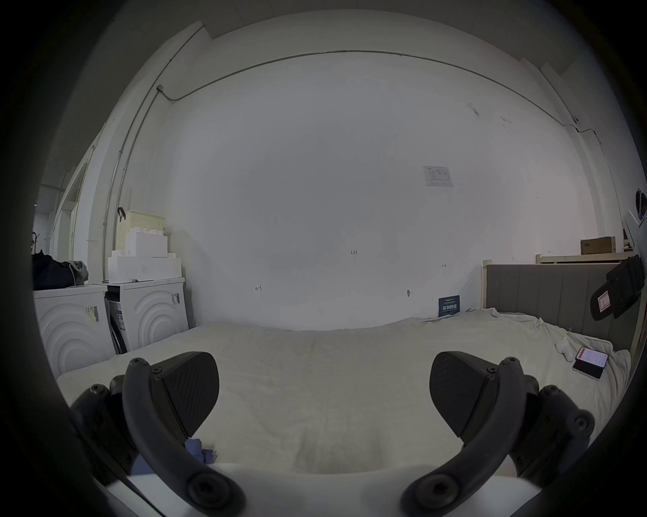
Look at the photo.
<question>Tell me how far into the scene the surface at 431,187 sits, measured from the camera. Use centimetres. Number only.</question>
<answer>114.0</answer>
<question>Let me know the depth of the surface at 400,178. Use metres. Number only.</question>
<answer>1.162</answer>
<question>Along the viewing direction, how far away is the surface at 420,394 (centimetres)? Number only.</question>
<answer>40.9</answer>
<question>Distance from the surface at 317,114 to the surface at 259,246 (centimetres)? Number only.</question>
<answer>112.4</answer>
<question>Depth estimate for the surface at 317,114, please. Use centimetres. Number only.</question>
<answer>123.2</answer>
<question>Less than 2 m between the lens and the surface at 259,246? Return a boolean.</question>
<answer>true</answer>
